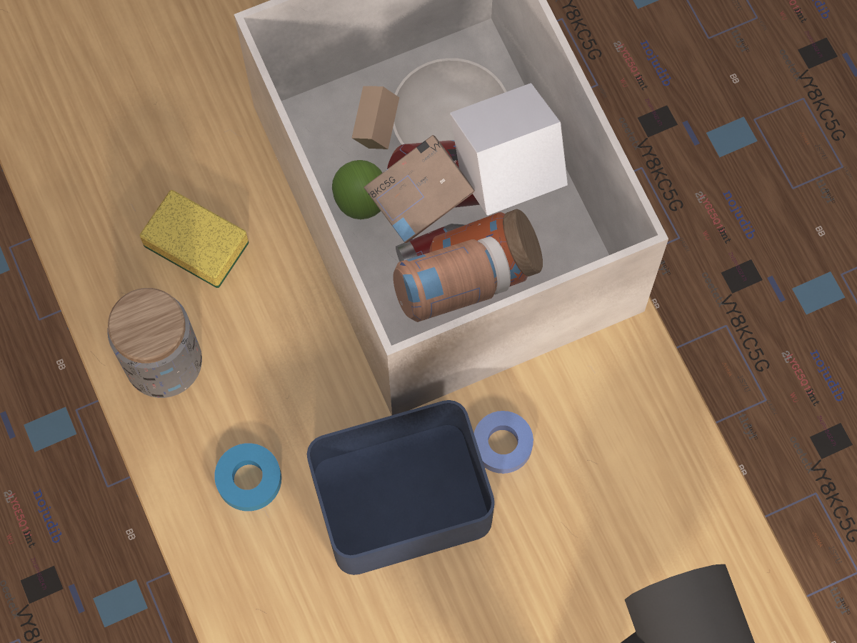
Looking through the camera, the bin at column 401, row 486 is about 1.95 meters away.
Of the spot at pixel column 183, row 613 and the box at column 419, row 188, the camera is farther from the spot at pixel column 183, row 613.
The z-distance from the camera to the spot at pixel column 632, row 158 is 3.09 meters.
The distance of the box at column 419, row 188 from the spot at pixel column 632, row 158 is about 1.28 meters.
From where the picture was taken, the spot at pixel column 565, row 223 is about 2.05 meters away.
